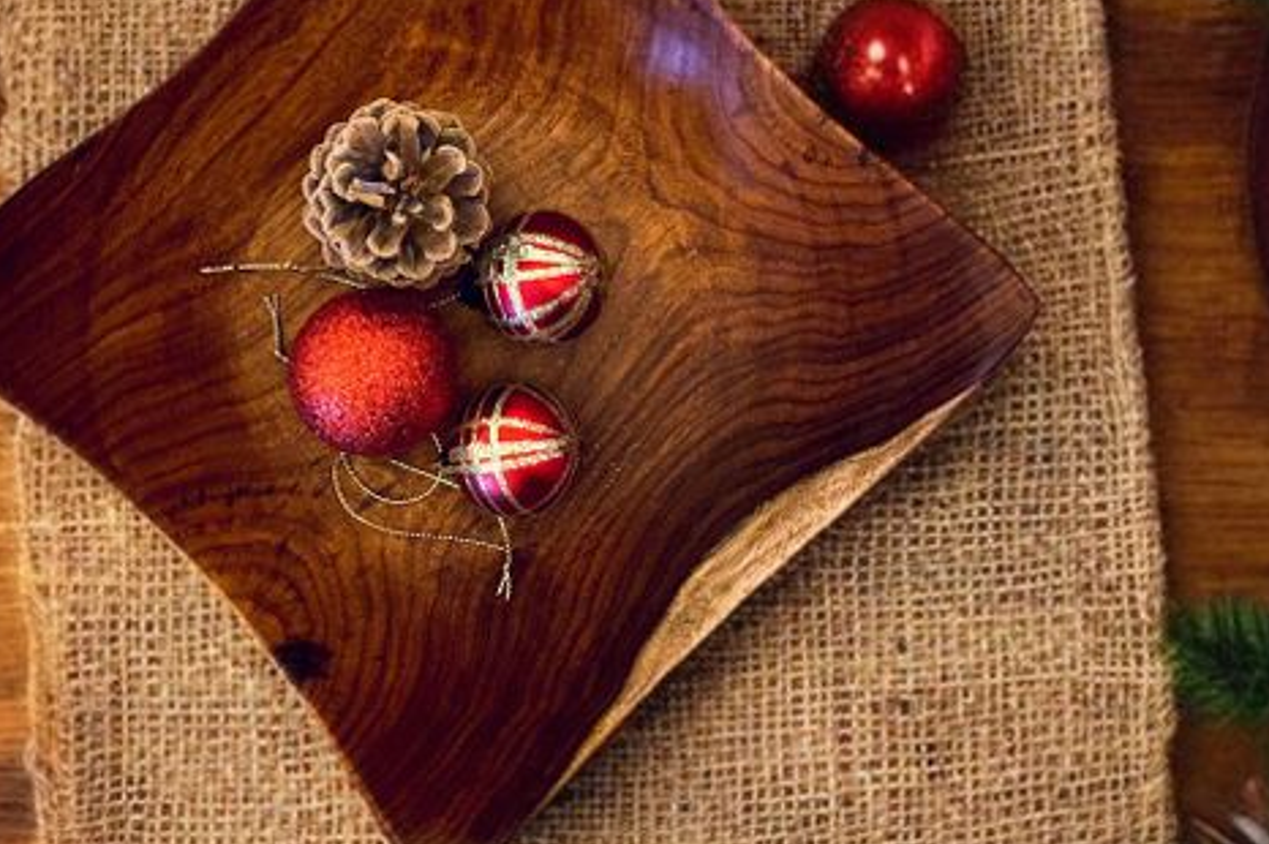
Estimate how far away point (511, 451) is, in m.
0.809
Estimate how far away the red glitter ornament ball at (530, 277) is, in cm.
81.2
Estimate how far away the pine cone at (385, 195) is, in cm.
79.9
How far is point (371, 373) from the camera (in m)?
0.794
